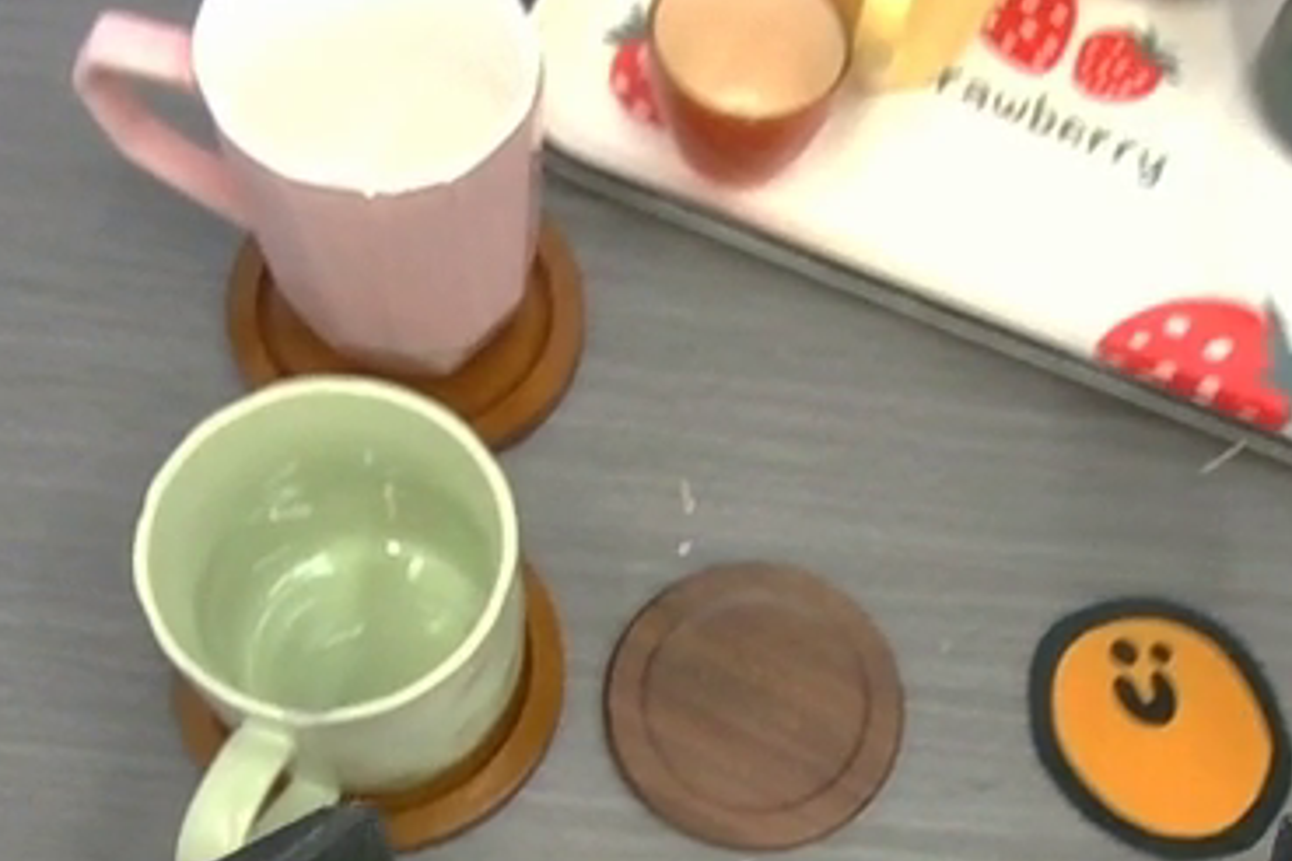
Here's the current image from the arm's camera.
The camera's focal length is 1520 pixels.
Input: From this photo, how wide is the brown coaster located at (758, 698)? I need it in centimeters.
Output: 8.8 centimeters
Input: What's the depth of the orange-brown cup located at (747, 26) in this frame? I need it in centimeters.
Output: 47.4 centimeters
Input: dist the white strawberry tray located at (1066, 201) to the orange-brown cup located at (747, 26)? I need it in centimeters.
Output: 13.2 centimeters
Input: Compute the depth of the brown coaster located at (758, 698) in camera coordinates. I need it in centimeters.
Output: 45.6 centimeters
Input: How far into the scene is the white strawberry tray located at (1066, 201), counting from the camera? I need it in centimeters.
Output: 53.9 centimeters
